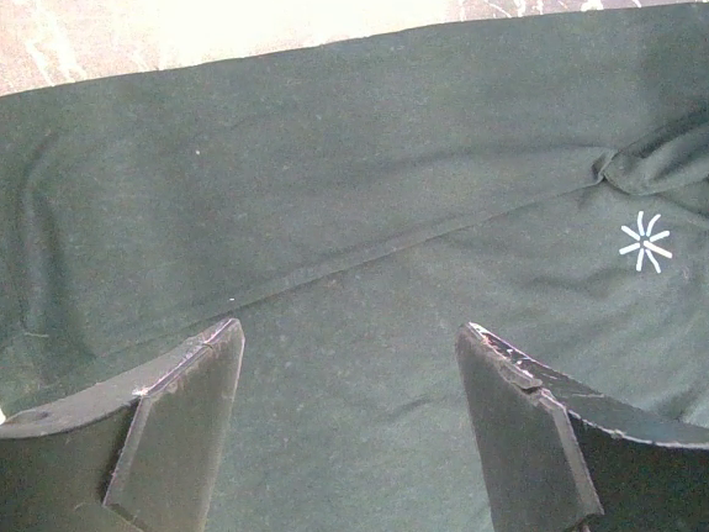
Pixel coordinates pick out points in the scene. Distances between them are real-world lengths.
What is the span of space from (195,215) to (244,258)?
3.8cm

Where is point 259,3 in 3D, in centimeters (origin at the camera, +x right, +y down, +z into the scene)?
(-5.8, -16.0, 29.4)

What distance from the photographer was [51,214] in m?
0.26

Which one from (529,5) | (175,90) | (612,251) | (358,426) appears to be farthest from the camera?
(612,251)

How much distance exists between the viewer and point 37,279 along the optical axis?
257 mm

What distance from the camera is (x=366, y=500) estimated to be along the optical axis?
0.32 m

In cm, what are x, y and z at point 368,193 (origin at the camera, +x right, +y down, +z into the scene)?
(0.9, -4.7, 31.6)

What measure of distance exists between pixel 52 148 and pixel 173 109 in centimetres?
6.8

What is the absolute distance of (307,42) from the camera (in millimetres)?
305

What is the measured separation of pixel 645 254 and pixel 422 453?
24.7 centimetres

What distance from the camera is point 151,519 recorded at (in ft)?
0.28

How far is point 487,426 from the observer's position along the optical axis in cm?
12.0

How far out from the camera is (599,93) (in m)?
0.38

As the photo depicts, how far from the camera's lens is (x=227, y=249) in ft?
0.95

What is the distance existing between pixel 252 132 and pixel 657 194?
0.33 metres

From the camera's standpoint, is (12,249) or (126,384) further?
(12,249)

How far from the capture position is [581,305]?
14.69 inches

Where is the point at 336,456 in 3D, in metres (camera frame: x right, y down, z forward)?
(-0.012, 0.124, 0.311)

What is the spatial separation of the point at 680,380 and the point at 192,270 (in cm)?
40.9

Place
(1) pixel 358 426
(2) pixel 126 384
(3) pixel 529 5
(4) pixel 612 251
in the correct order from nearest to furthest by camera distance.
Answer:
(2) pixel 126 384 → (1) pixel 358 426 → (3) pixel 529 5 → (4) pixel 612 251

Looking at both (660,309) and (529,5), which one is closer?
(529,5)

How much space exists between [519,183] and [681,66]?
195mm

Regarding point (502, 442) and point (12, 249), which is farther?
point (12, 249)
